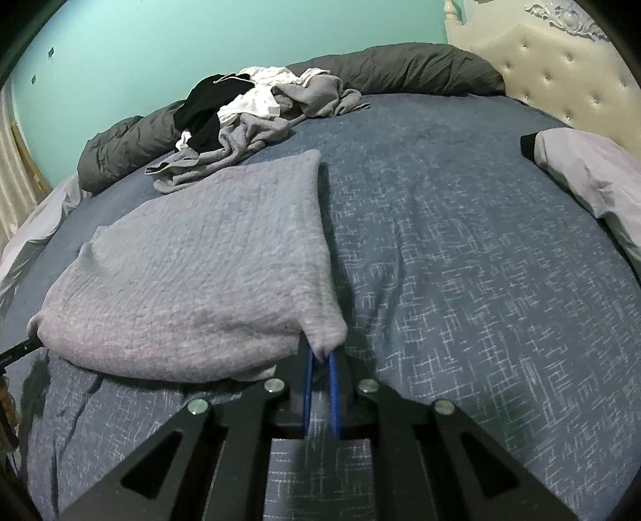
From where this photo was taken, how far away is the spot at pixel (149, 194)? 423 mm
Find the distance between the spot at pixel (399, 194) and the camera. 243 mm
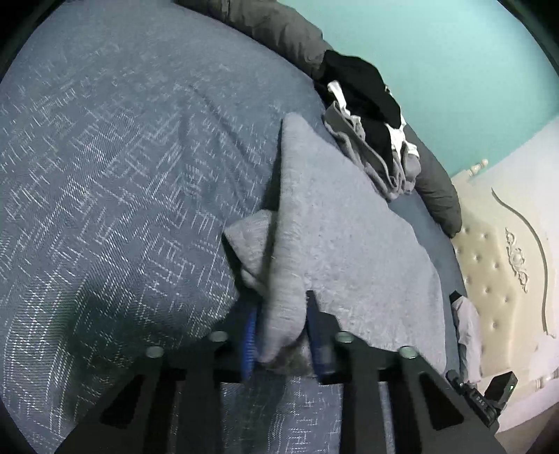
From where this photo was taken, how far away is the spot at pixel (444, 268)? 681 mm
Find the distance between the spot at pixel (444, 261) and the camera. 729 mm
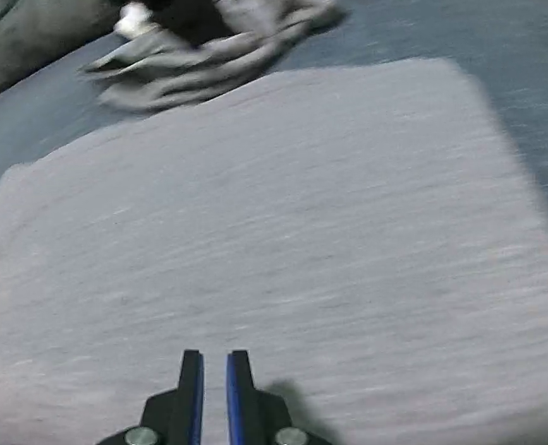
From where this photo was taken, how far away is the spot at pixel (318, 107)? 265 mm
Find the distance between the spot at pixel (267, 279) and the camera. 182 mm
